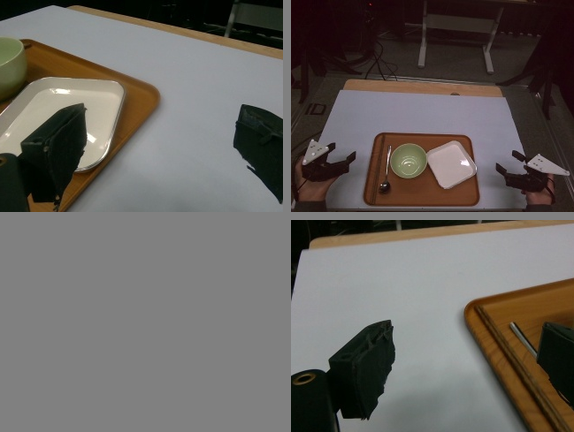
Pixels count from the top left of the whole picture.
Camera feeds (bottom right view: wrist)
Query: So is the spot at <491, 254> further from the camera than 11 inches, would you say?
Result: Yes.
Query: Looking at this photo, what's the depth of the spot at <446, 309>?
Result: The z-distance from the camera to the spot at <446, 309> is 0.269 meters.
